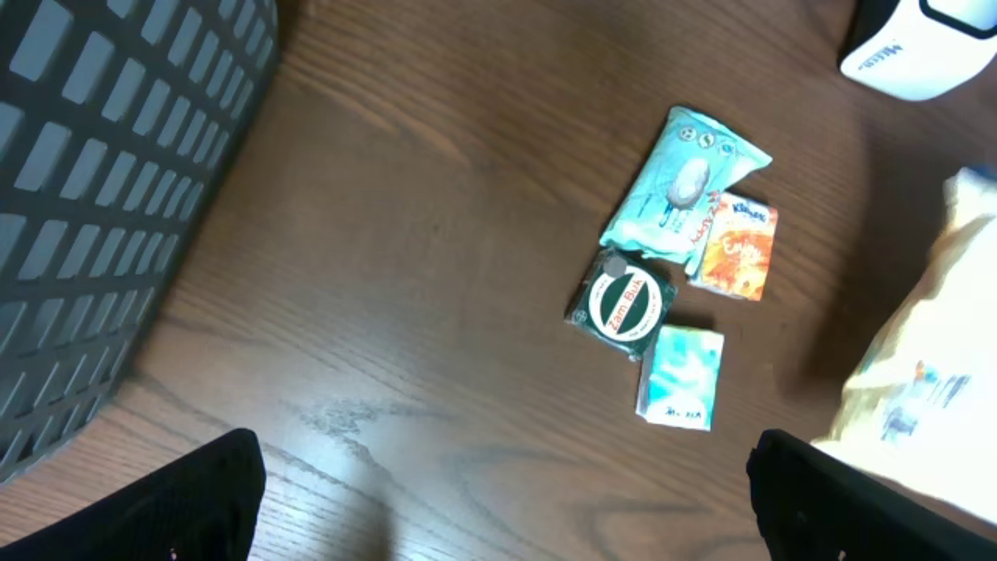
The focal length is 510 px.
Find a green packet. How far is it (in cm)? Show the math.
Position in the image: (620, 304)
Endpoints: (582, 280), (659, 325)
Size in pixels = sqrt((659 - 582)**2 + (325 - 280)**2) = 89 px
Actual size ~ 6.7 cm
Depth = focal length * actual size / size in pixels = 510 * 6.7 / 89 = 38.4 cm
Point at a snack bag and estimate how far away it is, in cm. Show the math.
Position in the image: (732, 273)
Endpoints: (724, 293), (754, 203)
Size in pixels = sqrt((754 - 724)**2 + (293 - 203)**2) = 95 px
Actual size ~ 7.3 cm
Depth = focal length * actual size / size in pixels = 510 * 7.3 / 95 = 39.2 cm
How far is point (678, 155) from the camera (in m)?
0.381
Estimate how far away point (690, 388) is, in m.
0.377
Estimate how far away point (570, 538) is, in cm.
39.6
